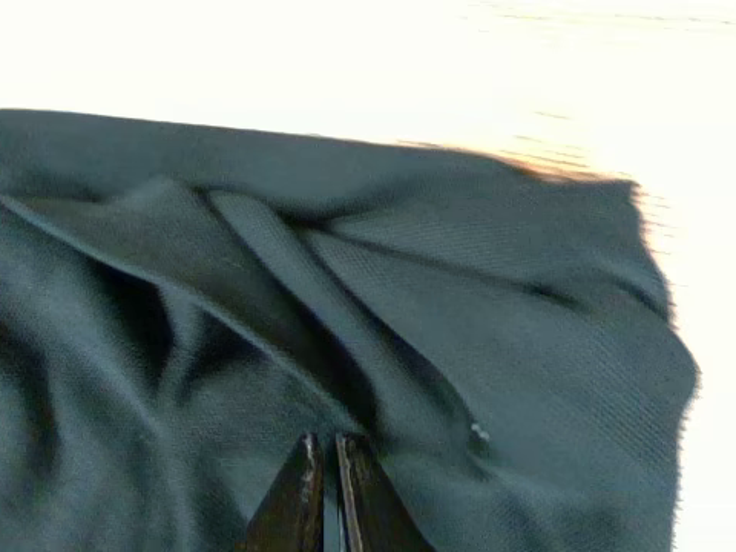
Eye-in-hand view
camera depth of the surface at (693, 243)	116 mm
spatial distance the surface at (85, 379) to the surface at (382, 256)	78 mm
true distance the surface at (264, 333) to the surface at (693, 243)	98 mm
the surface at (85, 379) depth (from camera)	116 mm
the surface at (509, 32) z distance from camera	117 mm
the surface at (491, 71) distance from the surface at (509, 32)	9 mm
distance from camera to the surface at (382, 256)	109 mm
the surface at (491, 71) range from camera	120 mm
